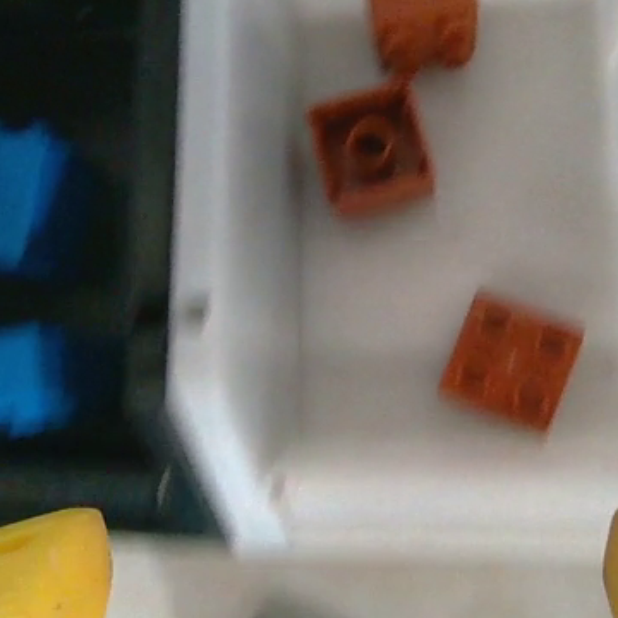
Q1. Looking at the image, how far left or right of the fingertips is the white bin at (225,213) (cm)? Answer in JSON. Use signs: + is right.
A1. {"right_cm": -2.8}

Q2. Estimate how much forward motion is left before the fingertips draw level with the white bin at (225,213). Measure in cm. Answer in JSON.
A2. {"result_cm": 6.9}

